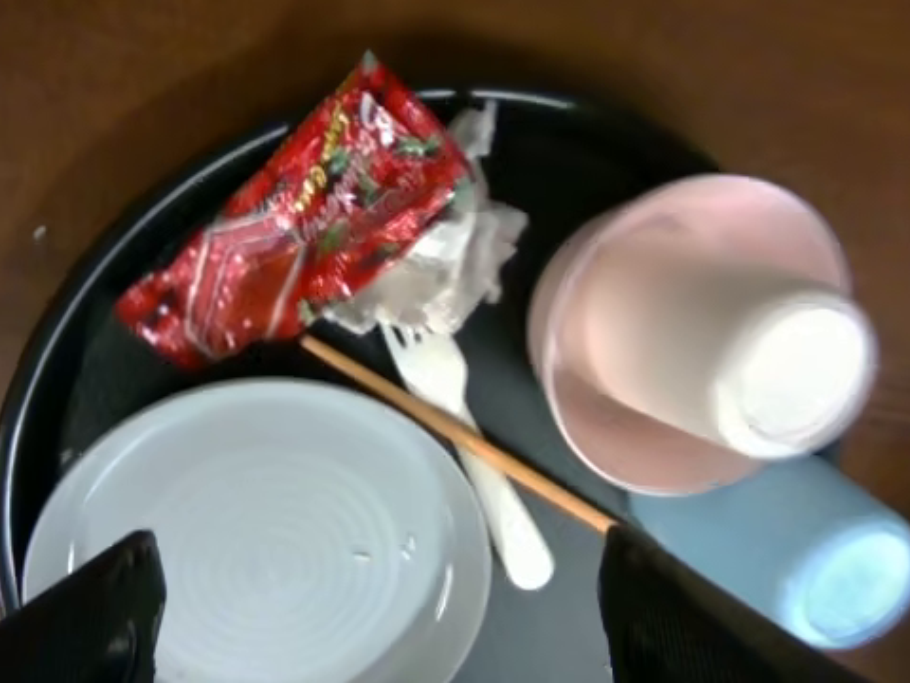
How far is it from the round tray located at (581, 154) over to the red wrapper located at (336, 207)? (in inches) Somewhere around 4.2 inches.
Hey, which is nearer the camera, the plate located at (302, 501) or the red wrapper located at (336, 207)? The nearer one is the red wrapper.
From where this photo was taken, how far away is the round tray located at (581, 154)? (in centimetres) It's roughly 25.1 centimetres from the lens.
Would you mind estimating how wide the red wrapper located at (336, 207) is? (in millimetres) About 53 millimetres, judging by the image.
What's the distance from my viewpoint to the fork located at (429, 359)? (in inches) 9.9 inches or so.
